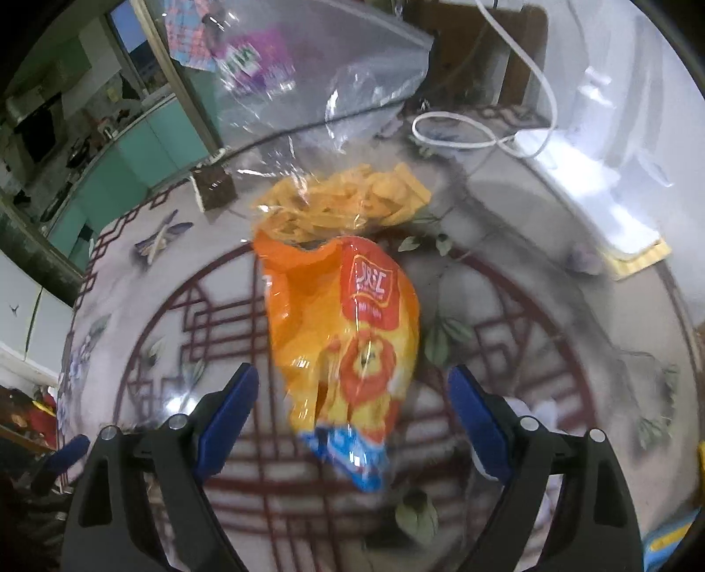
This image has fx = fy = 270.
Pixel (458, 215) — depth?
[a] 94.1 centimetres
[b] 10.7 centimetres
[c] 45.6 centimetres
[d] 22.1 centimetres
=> [d] 22.1 centimetres
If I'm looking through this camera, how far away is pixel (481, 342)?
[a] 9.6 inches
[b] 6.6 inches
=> [b] 6.6 inches
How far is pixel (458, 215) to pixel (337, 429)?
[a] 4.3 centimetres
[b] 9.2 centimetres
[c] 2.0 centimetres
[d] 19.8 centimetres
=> [d] 19.8 centimetres
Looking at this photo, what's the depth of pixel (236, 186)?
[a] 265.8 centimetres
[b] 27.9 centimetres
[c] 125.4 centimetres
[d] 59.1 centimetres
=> [b] 27.9 centimetres
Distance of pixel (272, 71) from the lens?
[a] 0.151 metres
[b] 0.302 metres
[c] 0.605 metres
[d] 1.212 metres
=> [a] 0.151 metres
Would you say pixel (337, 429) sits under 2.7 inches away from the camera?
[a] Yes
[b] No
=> [b] No
